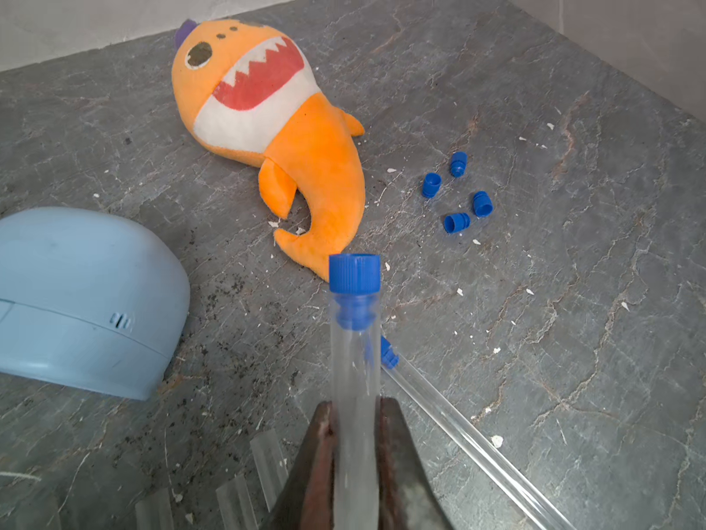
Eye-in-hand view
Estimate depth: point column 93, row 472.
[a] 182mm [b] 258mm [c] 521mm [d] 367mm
[a] 182mm
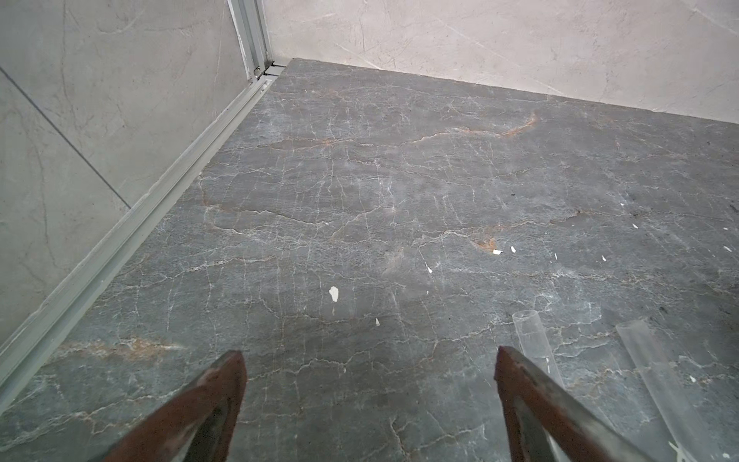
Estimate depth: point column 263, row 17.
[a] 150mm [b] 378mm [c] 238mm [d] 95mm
[b] 378mm
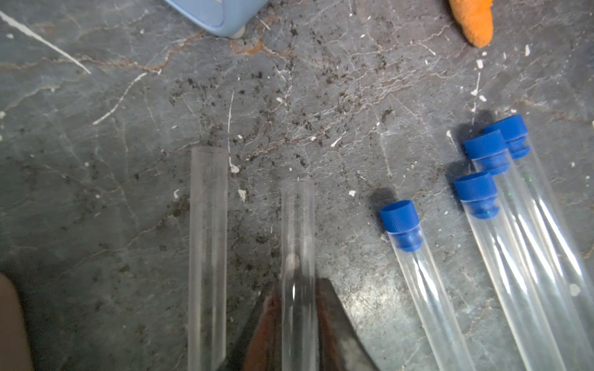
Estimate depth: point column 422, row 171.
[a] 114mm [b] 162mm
[a] 114mm
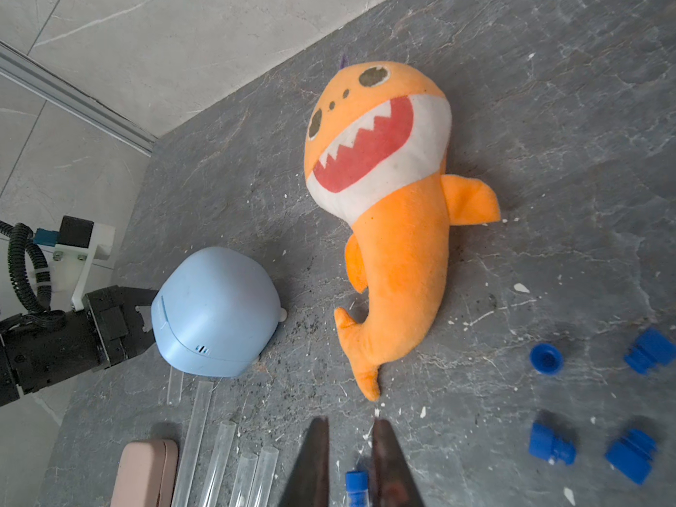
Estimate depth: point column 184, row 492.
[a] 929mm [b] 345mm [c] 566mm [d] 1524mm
[b] 345mm
